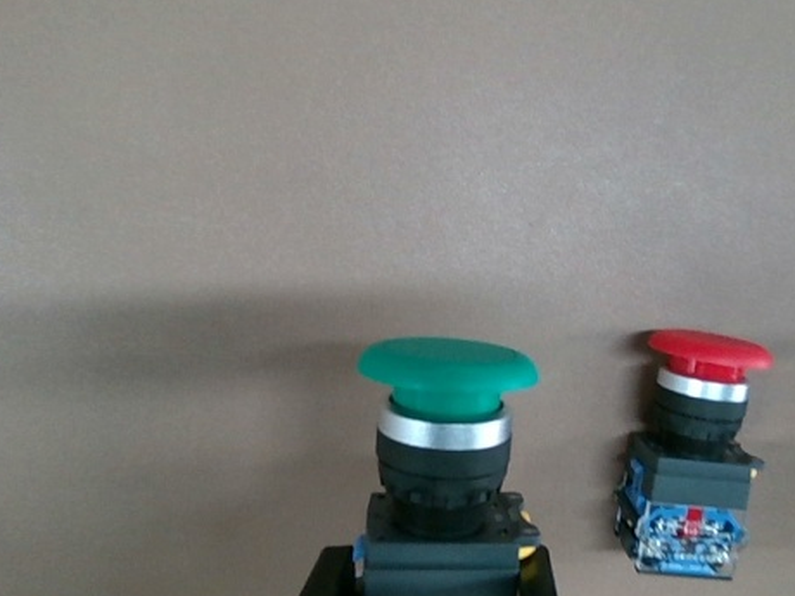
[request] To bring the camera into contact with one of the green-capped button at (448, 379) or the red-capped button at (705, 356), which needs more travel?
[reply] the red-capped button
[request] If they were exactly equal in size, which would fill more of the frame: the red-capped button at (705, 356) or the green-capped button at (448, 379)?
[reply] the green-capped button
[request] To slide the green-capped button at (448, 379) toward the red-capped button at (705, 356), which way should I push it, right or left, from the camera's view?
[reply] right
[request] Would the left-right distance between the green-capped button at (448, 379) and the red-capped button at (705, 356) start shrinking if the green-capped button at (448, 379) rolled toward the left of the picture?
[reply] no
